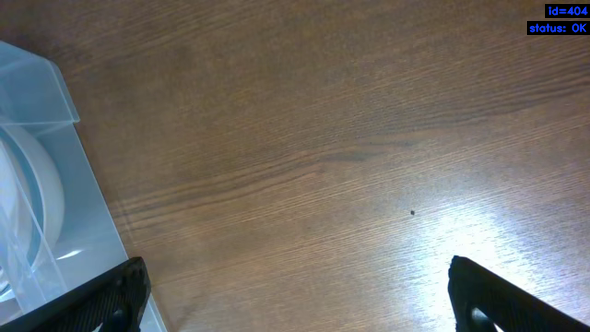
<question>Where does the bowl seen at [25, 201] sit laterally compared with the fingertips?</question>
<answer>Should be 21.9cm left.</answer>
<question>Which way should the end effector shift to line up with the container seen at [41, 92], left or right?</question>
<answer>Left, that's it.</answer>
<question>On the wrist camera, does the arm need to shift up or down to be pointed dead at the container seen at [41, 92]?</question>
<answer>Up in the wrist-cam view.</answer>
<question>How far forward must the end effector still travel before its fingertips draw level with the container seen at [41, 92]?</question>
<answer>Estimated 24.1cm.</answer>
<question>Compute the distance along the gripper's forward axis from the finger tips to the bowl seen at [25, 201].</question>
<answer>Roughly 13.4cm ahead of the tips.</answer>
